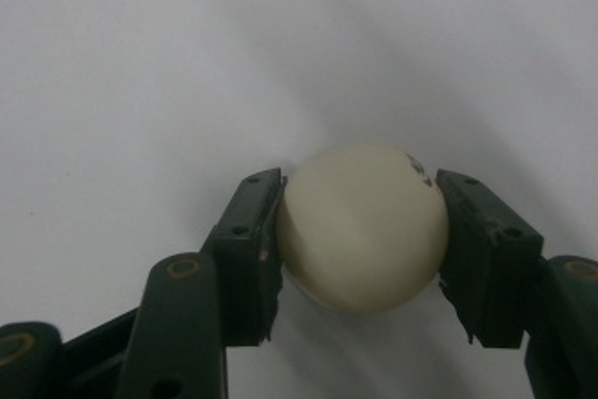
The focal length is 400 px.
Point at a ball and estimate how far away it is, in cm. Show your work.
Position in the image: (363, 209)
Opposite edges: (278, 228), (446, 228)
Apparent size = 446 − 278 = 168 px
True size ≈ 3.7 cm
Distance from the camera = focal length × true size ÷ apparent size = 400 × 3.7 ÷ 168 = 8.8 cm
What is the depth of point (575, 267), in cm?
6.8
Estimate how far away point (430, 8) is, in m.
0.123
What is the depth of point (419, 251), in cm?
8.2
